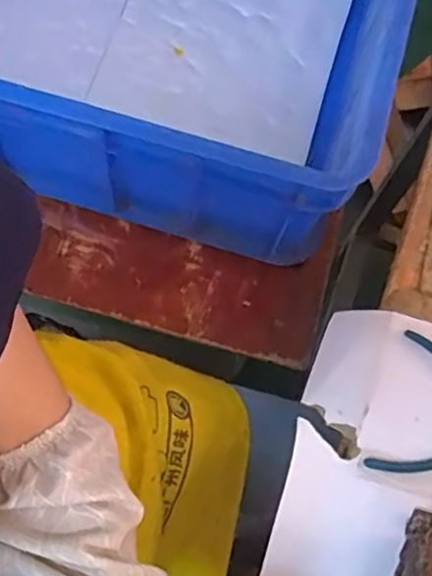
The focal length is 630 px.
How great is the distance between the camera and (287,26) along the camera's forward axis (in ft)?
2.692

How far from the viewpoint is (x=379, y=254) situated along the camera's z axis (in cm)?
135.1

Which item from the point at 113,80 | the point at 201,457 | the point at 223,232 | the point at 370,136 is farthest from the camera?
the point at 113,80

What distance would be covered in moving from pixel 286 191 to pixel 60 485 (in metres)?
0.334

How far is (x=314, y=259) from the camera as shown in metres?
0.725

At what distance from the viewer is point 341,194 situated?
0.556 meters

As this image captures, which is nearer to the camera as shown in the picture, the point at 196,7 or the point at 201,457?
the point at 201,457

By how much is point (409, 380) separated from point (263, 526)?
261mm

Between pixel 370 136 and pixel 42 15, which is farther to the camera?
pixel 42 15

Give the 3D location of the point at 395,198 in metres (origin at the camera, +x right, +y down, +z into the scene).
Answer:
(0.373, -0.185, 1.355)

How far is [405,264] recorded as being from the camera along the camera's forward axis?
64.1 centimetres

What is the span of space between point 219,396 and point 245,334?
8.5cm

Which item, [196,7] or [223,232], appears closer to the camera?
[223,232]

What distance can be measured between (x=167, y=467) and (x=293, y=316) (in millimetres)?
230

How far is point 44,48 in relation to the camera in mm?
781

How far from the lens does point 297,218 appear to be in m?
0.610

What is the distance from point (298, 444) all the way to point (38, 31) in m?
0.598

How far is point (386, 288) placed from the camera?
0.641 m

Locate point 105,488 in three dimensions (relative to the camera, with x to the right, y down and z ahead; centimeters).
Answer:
(-6.5, 11.7, 35.6)

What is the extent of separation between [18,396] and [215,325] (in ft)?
1.252

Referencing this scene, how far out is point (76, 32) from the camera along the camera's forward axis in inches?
31.09

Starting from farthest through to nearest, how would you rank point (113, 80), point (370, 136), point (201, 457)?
point (113, 80)
point (201, 457)
point (370, 136)

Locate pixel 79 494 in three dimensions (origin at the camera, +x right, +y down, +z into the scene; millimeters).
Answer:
(-77, 116, 343)
